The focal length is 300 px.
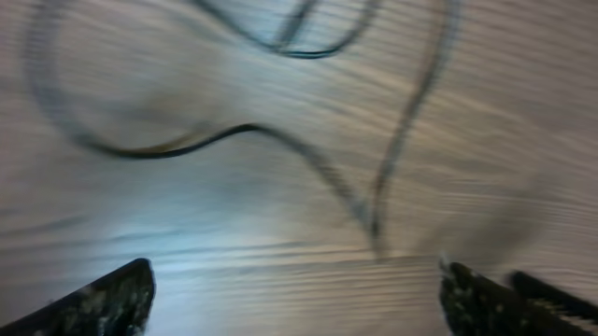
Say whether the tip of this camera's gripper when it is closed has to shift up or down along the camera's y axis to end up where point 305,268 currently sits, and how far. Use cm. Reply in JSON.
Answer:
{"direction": "down", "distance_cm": 6.3}

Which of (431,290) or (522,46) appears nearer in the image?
(522,46)

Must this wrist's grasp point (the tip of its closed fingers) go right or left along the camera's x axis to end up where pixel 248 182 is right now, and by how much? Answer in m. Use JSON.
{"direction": "left", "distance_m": 0.042}

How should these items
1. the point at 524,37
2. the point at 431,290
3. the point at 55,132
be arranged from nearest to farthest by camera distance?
the point at 55,132
the point at 524,37
the point at 431,290

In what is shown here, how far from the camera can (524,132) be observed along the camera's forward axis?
31.1 centimetres

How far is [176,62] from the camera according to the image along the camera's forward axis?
208 millimetres

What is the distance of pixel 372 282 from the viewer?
0.32 meters

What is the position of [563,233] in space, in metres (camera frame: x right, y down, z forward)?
(0.336, 0.083, 0.382)

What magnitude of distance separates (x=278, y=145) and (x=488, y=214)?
0.829ft

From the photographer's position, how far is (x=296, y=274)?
0.960 ft

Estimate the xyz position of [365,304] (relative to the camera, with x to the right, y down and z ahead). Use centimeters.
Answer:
(7.2, 14.9, 33.0)

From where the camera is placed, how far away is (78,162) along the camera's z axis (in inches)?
8.36

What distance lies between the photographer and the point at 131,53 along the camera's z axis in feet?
0.66

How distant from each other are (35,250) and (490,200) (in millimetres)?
418

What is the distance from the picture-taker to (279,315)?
0.994 feet

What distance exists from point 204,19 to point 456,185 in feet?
0.90

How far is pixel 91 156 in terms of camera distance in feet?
0.70

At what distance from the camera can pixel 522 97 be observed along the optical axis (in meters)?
0.30

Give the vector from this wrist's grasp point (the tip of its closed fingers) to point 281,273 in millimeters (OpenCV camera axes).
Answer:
(-16, 65, 192)

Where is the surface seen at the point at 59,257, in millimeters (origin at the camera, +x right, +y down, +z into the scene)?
(-184, 68, 229)

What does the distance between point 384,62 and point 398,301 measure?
0.26m

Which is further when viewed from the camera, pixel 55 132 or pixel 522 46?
pixel 522 46

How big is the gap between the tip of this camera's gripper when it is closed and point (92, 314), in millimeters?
53

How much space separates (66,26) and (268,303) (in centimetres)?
27.1

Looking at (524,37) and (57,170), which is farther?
(524,37)

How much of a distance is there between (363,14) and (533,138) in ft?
0.76

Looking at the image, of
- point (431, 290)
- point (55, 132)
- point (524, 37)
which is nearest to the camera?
point (55, 132)
